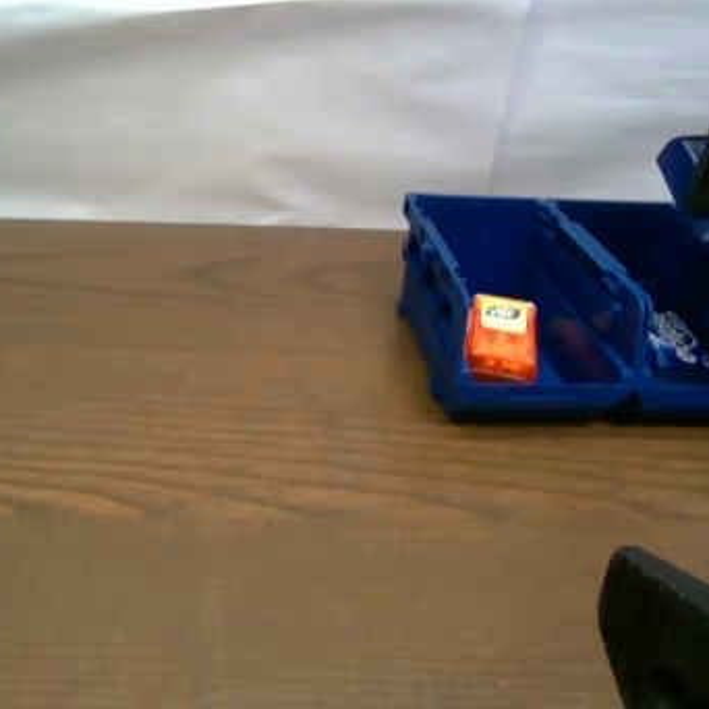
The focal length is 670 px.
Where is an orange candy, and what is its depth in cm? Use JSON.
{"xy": [500, 324], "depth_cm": 39.3}
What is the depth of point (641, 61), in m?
0.538
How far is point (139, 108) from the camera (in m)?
0.565
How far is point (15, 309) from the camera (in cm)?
47.9
